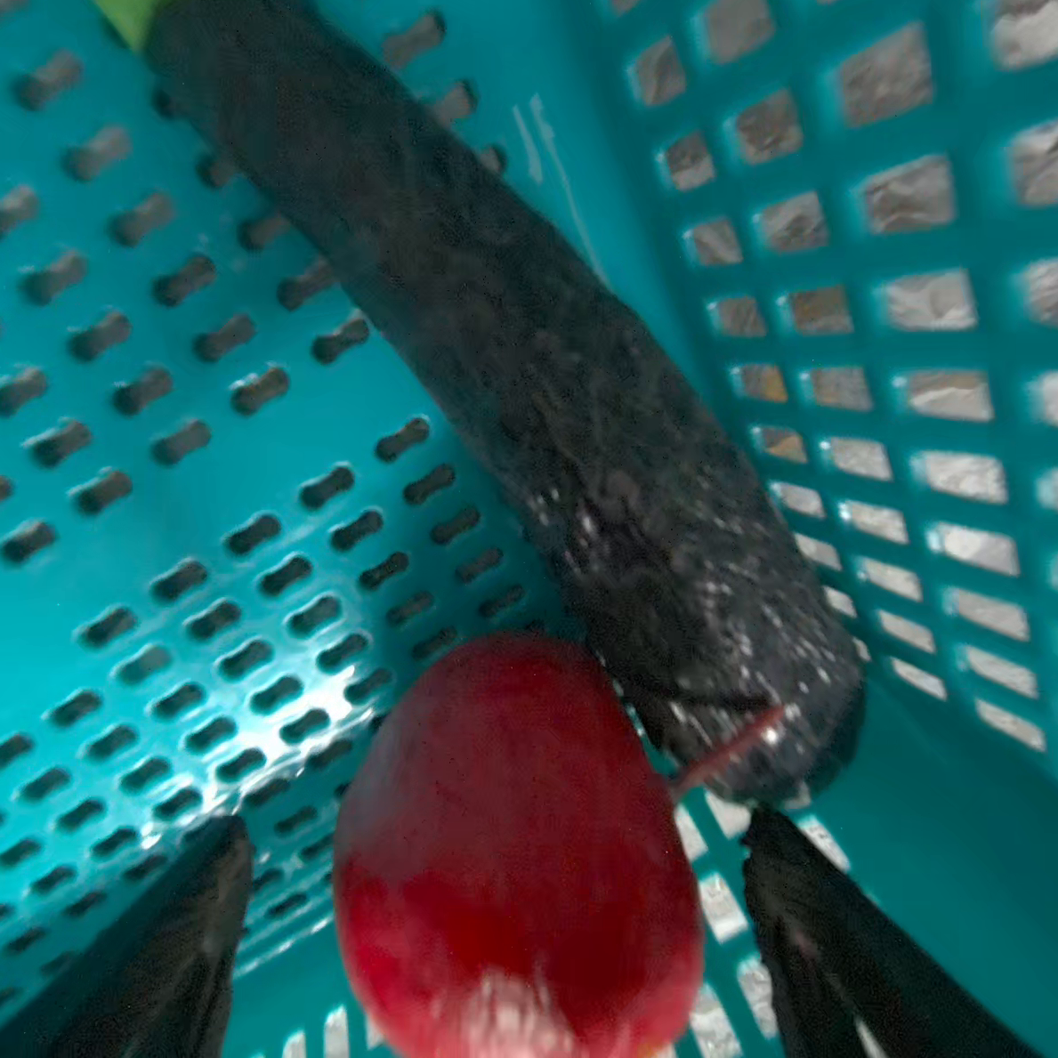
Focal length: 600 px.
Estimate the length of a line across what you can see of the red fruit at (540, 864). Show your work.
Actual size ~ 5.4 cm
Edges: (341, 809), (700, 909)
Size in the image = sqrt((700 - 341)**2 + (909 - 809)**2) = 373 px
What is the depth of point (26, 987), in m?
0.13
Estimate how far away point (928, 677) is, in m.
0.10
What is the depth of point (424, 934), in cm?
7.6
